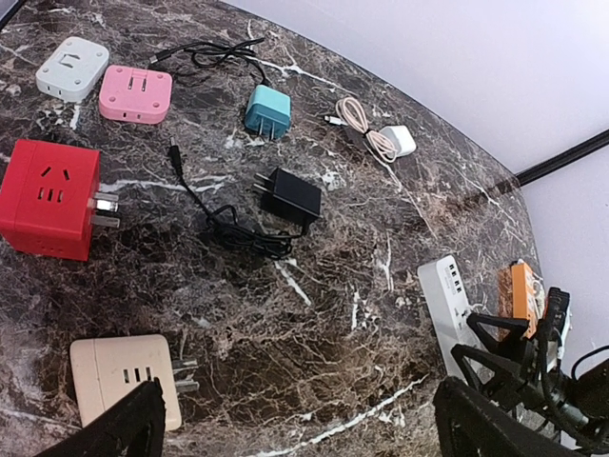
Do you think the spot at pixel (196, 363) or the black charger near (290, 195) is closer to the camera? Pretty sure it's the spot at pixel (196, 363).
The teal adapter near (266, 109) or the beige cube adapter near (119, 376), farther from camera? That would be the teal adapter.
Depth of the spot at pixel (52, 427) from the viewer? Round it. I'd say 15 centimetres.
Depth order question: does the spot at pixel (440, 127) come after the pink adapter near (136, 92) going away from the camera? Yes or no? yes
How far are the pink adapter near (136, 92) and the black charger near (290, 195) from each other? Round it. Looks like 17 centimetres.
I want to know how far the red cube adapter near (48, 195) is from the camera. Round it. Roughly 15 centimetres.
